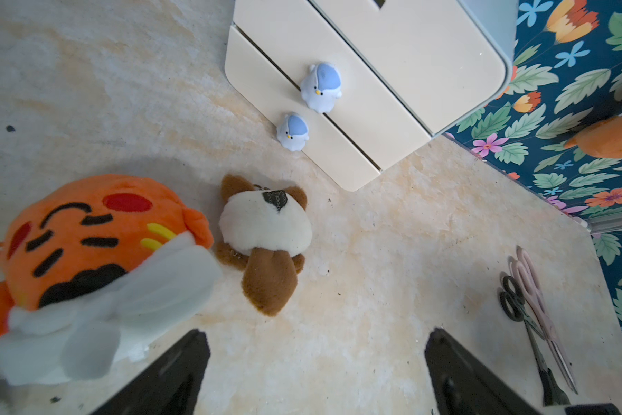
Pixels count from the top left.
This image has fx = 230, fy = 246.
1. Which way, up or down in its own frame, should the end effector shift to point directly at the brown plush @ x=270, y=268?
down
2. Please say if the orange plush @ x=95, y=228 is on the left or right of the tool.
left
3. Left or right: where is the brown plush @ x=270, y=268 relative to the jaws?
left
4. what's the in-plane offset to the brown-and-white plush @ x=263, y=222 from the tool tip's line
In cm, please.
4.3 centimeters left, then 0.2 centimeters up
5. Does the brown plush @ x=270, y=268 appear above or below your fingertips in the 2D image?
above
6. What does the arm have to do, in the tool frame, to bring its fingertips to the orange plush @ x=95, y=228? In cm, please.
10.9 centimeters left, then 3.0 centimeters up, then 3.3 centimeters forward
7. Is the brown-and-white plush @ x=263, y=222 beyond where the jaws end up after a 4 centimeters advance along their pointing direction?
yes
